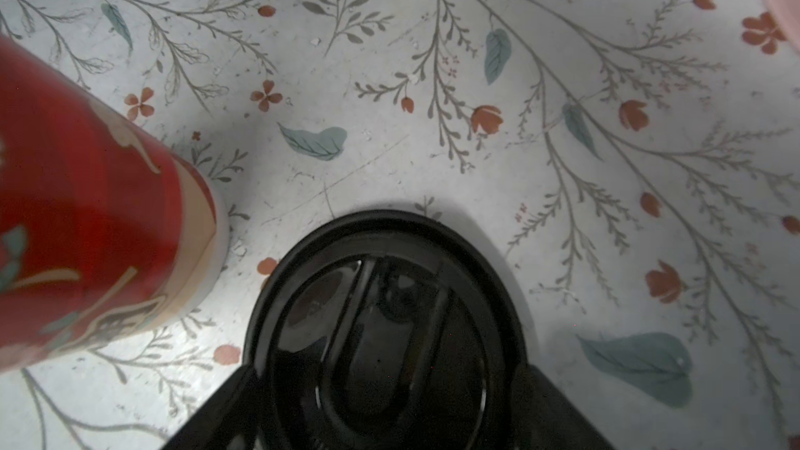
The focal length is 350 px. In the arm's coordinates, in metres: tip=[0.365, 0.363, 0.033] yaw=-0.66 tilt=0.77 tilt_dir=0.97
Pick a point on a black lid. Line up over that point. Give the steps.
Black lid: pixel (383, 352)
Where the gripper would land: (396, 374)
Error right in the picture ≈ -0.005 m
Error up in the picture ≈ 0.006 m
Picture right, in the arm's axes = (cos(yaw), sin(yaw)) = (cos(-0.66), sin(-0.66)) = (0.790, -0.613)
Picture up, in the arm's axes = (-sin(yaw), cos(yaw)) = (0.613, 0.790)
Move = error right · picture right + error up · picture up = -0.005 · (0.790, -0.613) + 0.006 · (0.613, 0.790) = (0.000, 0.008) m
Target = tip + move = (0.365, 0.363) + (0.000, 0.008) = (0.365, 0.371) m
Length of the move = √(0.000² + 0.008²) = 0.008 m
Lined up before moving (within 0.02 m)? 0.008 < 0.02, so yes
